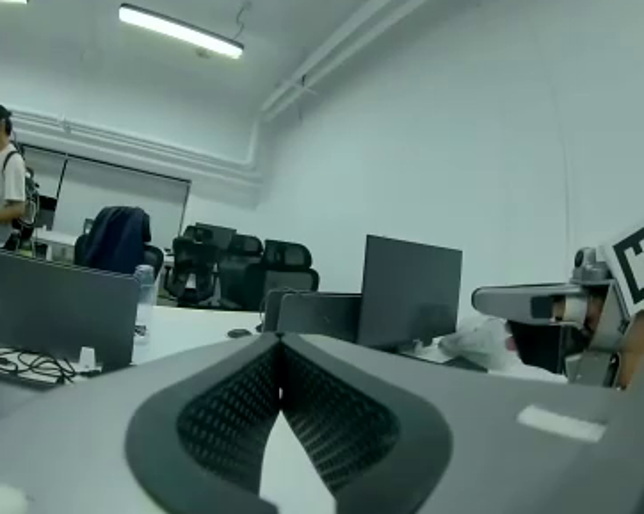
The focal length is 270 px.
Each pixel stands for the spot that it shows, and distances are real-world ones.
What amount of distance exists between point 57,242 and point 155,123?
5.969ft

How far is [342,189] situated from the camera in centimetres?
225.0

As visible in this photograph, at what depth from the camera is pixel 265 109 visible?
9.782 ft

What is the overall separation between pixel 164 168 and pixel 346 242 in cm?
258.0

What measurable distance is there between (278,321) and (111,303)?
456 mm

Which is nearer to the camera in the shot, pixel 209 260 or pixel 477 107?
pixel 477 107

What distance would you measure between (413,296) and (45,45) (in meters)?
4.595

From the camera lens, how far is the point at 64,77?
1.829 m

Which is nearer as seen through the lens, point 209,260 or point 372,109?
point 372,109

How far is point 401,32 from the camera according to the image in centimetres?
175.2

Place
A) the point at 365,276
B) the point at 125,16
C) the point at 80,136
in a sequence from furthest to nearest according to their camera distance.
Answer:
1. the point at 80,136
2. the point at 125,16
3. the point at 365,276

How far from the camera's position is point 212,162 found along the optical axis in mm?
2960

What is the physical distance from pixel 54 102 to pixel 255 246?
3036 mm

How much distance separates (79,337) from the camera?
49.8cm

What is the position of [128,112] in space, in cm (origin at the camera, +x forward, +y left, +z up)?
(238.1, 230.1, 167.6)

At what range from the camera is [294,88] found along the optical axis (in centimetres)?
256.3

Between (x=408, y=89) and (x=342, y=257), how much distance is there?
1.379 m

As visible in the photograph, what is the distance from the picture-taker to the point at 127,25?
179.5 cm

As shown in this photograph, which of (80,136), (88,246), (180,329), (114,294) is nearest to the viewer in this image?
(114,294)

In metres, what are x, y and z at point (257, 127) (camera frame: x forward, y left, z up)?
(3.079, 0.807, 1.657)

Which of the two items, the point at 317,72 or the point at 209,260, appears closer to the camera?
the point at 317,72

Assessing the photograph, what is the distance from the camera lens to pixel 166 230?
323.7 cm

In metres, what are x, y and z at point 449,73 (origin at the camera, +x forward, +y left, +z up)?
(1.442, -0.878, 1.136)
